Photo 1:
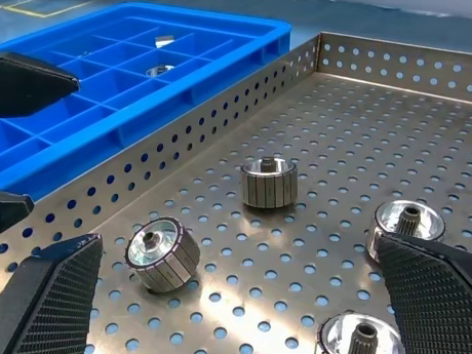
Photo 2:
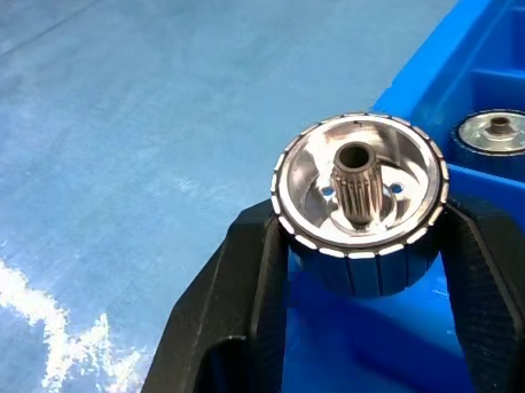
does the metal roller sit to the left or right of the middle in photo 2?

right

